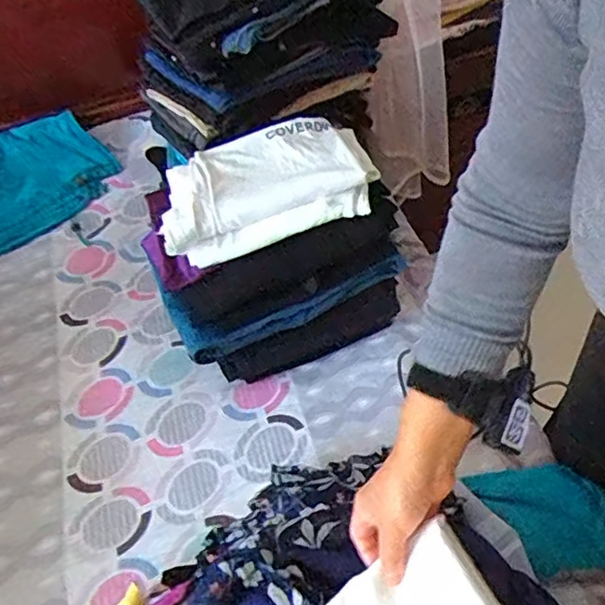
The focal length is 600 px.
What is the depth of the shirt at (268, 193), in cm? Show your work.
Edges: (158, 231), (372, 159)
Actual size ≈ 31.0 cm
Size in the image = √((372 - 158)² + (231 - 159)²) = 226 px
Distance = focal length × actual size / size in the image = 600 × 31.0 / 226 = 82.3 cm
